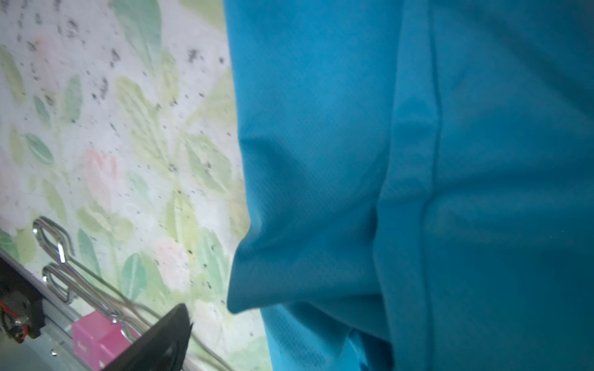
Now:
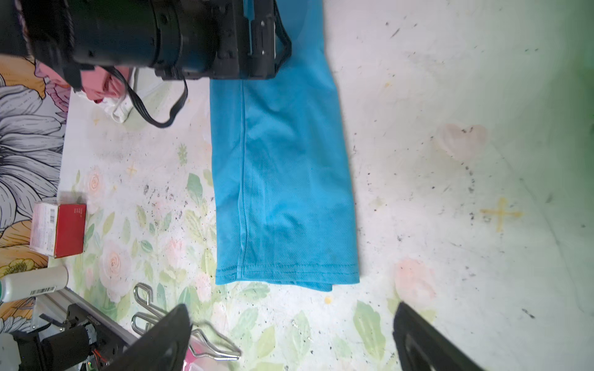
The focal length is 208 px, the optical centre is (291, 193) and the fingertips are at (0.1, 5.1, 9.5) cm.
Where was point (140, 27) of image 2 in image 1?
out of view
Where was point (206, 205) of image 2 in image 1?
[174, 74]
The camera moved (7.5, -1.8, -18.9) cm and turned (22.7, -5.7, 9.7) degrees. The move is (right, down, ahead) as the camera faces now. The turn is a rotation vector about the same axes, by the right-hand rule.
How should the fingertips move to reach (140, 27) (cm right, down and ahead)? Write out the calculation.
In image 1: out of view, so can't triangulate
Depth ≈ 14.2 cm
Right of the camera ≈ -10.3 cm
Down from the camera ≈ -10.6 cm
Offset = (right, down, depth) − fingertips = (-10.3, -10.6, 14.2) − (0.1, 5.1, 9.5) = (-10.4, -15.7, 4.7) cm
Would the fingertips close on that exact spot? no
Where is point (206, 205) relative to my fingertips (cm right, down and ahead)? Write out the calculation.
In image 1: (174, 74)
Lens distortion: small, but non-square pixels can throw off triangulation
Depth ≈ 31.7 cm
Right of the camera = (x − centre x) × depth ÷ focal length = (206 − 291) × 31.7 ÷ 208 = -13.0 cm
Down from the camera = (y − centre y) × depth ÷ focal length = (205 − 193) × 31.7 ÷ 208 = 1.8 cm
Offset = (right, down, depth) − fingertips = (-13.0, 1.8, 31.7) − (0.1, 5.1, 9.5) = (-13.1, -3.3, 22.2) cm
Would the fingertips close on that exact spot? no
